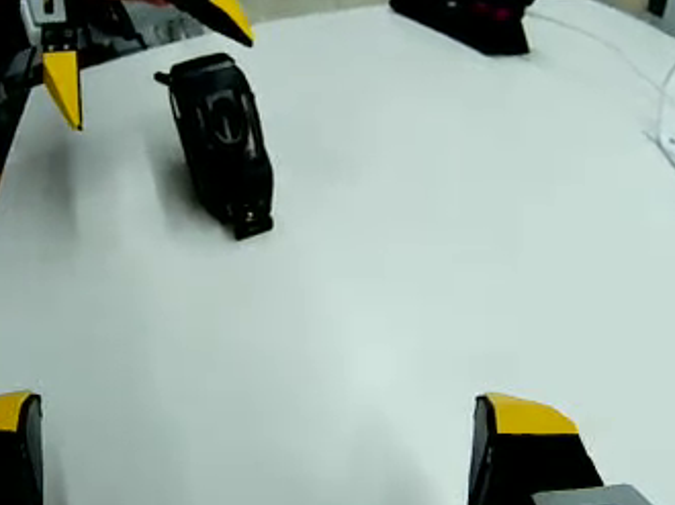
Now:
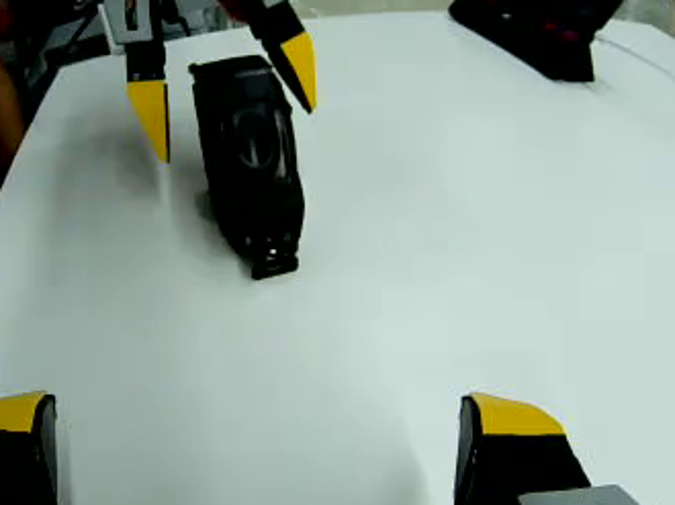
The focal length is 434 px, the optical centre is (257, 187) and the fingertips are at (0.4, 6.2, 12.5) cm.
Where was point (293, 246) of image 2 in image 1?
[267, 209]
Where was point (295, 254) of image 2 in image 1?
[270, 215]
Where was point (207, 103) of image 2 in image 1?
[184, 94]
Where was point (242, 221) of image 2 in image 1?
[221, 191]
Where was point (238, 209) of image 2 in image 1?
[217, 180]
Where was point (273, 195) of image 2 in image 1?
[245, 166]
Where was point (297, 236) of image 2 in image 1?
[269, 200]
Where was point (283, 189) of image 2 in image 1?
[253, 160]
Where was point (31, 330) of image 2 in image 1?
[36, 332]
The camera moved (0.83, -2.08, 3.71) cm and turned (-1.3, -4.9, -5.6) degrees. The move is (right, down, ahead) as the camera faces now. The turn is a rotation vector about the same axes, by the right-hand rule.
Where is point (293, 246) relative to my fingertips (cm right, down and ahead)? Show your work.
In image 1: (267, 209)
Lens distortion: small
Corrected for the turn = (267, 209) rotated by (1.3, 4.9, 5.6) degrees = (302, 202)
Shift in y = 202 − 246 = -44 px
Pixels from centre = 202 − 187 = 15 px
Depth = (focal length × move down − pixels from centre × move ahead) ÷ shift = (434 × (-2.08) − 15 × 3.71) ÷ (-44) = (-902.72 − 55.65) ÷ (-44) = -958.37 ÷ (-44) = 21.8 cm
Right of the camera = (x − centre x) × depth ÷ focal length = (293 − 257) × 21.8 ÷ 434 = 1.8 cm
Down from the camera = (y − centre y) × depth ÷ focal length = (246 − 187) × 21.8 ÷ 434 = 3.0 cm
From the fingertips = (right, down, depth) − fingertips = (1.8, 3.0, 21.8) − (0.4, 6.2, 12.5) = (1.4, -3.2, 9.3) cm
Would closing now pinch that exact spot? no
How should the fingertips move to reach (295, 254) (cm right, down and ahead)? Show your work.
In image 1: (270, 215)
Lens distortion: small
Corrected for the turn = (270, 215) rotated by (1.3, 4.9, 5.6) degrees = (305, 208)
Shift in y = 208 − 254 = -46 px
Pixels from centre = 208 − 187 = 21 px
Depth = (focal length × move down − pixels from centre × move ahead) ÷ shift = (434 × (-2.08) − 21 × 3.71) ÷ (-46) = (-902.72 − 77.91) ÷ (-46) = -980.63 ÷ (-46) = 21.3 cm
Right of the camera = (x − centre x) × depth ÷ focal length = (295 − 257) × 21.3 ÷ 434 = 1.9 cm
Down from the camera = (y − centre y) × depth ÷ focal length = (254 − 187) × 21.3 ÷ 434 = 3.3 cm
From the fingertips = (right, down, depth) − fingertips = (1.9, 3.3, 21.3) − (0.4, 6.2, 12.5) = (1.5, -2.9, 8.8) cm
Would closing now pinch that exact spot? no
